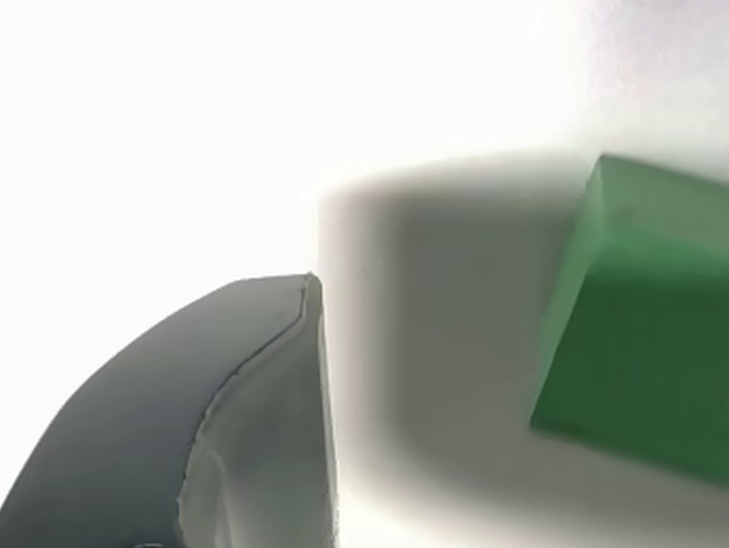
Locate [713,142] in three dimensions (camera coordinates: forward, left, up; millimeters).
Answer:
(158, -64, 24)

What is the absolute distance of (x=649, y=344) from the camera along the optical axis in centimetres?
13.7

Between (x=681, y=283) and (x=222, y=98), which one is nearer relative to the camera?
(x=681, y=283)

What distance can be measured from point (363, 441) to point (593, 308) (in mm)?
85

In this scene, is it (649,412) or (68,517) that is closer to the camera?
(68,517)

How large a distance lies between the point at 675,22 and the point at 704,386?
0.06m

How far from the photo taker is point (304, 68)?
16.9 cm

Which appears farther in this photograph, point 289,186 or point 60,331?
point 60,331

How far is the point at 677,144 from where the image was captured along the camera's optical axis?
0.16 meters

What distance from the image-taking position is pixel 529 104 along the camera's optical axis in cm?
16.3

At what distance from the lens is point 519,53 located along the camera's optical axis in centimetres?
15.9

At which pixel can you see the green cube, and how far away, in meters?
(692, 323), 0.134 meters

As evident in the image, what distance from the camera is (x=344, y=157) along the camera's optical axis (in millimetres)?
175

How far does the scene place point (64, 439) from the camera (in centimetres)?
8.5

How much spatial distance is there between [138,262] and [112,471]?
0.12 m

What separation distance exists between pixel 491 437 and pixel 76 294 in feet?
0.36

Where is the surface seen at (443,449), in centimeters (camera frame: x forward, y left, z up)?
(19.9, -1.9, -4.3)

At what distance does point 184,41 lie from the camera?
6.79 inches
